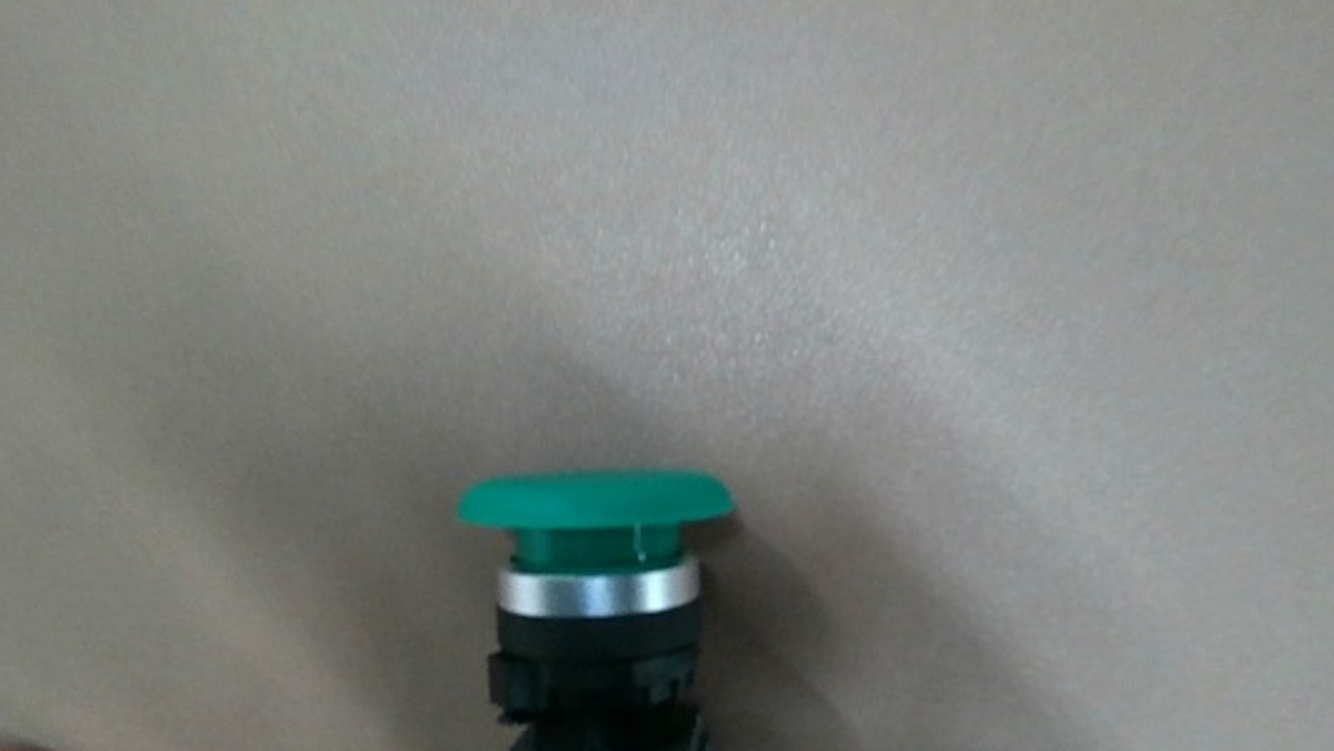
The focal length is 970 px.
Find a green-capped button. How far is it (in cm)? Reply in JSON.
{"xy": [579, 521], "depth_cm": 12.6}
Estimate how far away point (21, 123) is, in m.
0.157
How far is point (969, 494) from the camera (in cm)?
15.7
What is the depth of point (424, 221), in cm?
15.6
